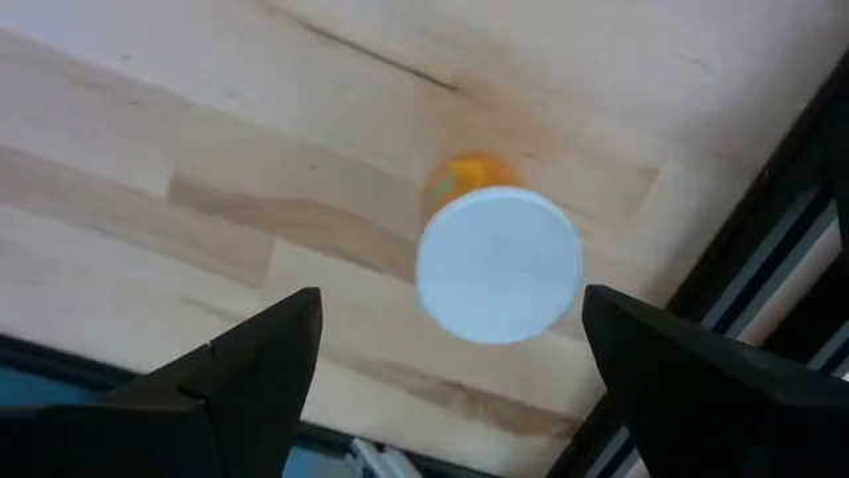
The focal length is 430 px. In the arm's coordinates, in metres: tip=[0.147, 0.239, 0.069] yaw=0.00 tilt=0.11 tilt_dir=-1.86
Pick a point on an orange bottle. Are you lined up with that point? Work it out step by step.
Orange bottle: pixel (500, 260)
Where the gripper would land: (466, 310)
Gap right in the image ≈ 0.008 m
Gap up in the image ≈ 0.012 m
Image right, in the arm's axes = (cos(yaw), sin(yaw)) = (cos(0.00), sin(0.00)) = (1.000, 0.000)
Image up, in the arm's axes = (-sin(yaw), cos(yaw)) = (0.000, 1.000)
Move = gap right × image right + gap up × image up = 0.008 × (1.000, 0.000) + 0.012 × (0.000, 1.000) = (0.008, 0.012) m
New position = tip + move = (0.147, 0.239) + (0.008, 0.012) = (0.155, 0.251) m
Length of the move = √(0.008² + 0.012²) = 0.014 m
Lined up (within 0.02 m)? 0.014 < 0.02, so yes
